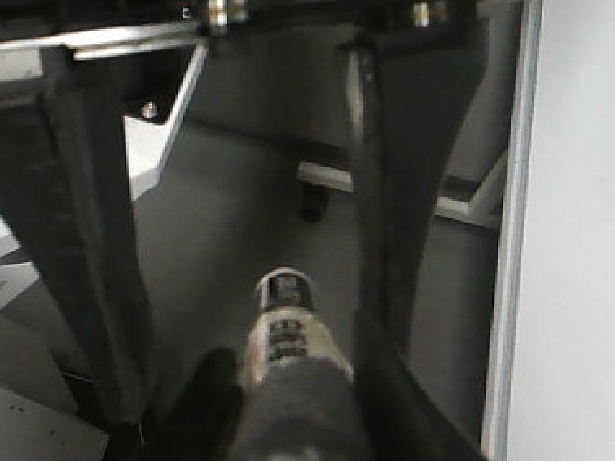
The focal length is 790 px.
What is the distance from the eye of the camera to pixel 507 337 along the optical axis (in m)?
0.516

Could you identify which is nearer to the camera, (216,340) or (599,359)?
(599,359)

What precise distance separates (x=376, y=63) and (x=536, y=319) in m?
0.393

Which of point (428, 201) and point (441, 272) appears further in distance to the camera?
point (441, 272)

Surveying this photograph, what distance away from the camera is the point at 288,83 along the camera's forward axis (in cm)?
122.3

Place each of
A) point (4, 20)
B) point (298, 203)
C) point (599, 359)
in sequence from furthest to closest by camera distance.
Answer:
point (298, 203)
point (599, 359)
point (4, 20)

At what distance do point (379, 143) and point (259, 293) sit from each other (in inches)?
1.59

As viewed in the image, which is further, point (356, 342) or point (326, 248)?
point (326, 248)

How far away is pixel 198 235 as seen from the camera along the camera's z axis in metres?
1.290

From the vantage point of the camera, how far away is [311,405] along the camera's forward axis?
3.68 inches

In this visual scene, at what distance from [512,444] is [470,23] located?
37.7 centimetres

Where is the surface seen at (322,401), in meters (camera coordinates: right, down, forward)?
(0.002, 0.020, 0.094)

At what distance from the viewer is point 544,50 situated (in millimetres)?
626

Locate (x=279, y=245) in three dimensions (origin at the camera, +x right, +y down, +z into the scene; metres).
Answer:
(-0.046, 0.024, 1.299)

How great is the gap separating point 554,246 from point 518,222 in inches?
1.65

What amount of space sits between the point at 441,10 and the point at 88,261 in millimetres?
81

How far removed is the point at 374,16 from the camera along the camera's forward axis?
0.150m

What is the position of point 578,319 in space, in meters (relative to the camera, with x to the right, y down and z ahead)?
(0.159, 0.052, 0.478)

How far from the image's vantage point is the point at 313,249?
1.298 m

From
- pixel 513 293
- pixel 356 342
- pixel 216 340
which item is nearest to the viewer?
pixel 356 342

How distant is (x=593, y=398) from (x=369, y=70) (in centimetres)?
35.5

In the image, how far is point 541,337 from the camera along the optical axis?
0.495 m

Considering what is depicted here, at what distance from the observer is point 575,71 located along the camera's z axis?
1.918ft
